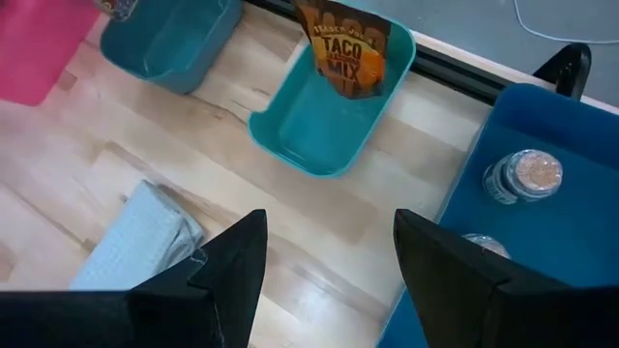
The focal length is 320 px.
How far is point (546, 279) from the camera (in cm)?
6.2
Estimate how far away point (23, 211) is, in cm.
38.7
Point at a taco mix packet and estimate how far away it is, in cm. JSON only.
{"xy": [346, 32], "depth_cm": 23.9}
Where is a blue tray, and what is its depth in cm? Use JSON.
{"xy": [164, 44], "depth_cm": 38.8}
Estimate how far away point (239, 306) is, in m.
0.07
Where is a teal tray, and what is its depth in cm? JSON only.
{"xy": [314, 126], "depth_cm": 33.1}
